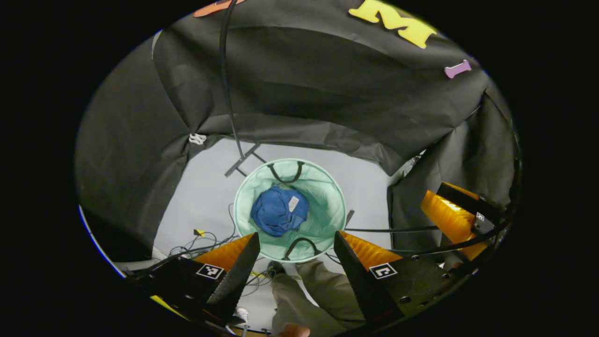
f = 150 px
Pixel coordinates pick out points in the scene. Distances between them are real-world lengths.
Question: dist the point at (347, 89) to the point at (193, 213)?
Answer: About 109.8 cm

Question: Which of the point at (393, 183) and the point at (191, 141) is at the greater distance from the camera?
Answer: The point at (393, 183)

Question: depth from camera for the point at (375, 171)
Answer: About 104.2 cm

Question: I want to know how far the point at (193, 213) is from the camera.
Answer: About 70.0 cm

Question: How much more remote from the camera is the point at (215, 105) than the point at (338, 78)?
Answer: About 18.7 cm

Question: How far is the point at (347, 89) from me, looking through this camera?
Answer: About 52.7 cm

